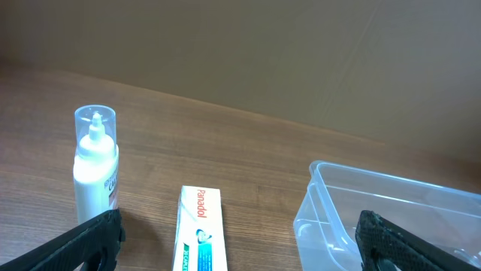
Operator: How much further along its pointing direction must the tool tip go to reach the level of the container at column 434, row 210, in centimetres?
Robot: It's 18.5 cm.
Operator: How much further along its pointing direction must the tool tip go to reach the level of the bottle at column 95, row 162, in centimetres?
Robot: It's 9.8 cm.
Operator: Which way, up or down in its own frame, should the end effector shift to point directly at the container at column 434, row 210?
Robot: It's down in the gripper's frame.
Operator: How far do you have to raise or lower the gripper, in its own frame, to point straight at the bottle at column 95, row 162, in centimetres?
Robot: Go 3.4 cm down.
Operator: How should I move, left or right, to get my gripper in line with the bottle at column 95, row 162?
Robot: Left, judging by the image.
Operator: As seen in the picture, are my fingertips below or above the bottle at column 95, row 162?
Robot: In the picture, the fingertips are below the bottle at column 95, row 162.
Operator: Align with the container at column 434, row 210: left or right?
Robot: Hmm, right.
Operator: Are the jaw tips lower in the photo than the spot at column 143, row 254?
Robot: No.
